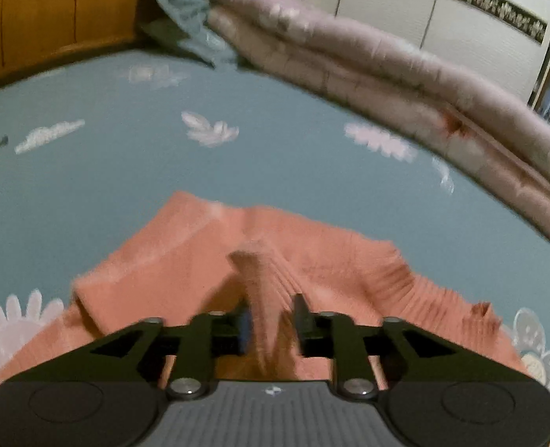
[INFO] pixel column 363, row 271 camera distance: 0.23 meters
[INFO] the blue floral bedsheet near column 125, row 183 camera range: 0.29 meters
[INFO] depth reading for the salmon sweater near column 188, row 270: 0.20 meters
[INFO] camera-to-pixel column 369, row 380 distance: 0.06 meters
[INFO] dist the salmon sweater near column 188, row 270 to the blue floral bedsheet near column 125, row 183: 0.16 meters
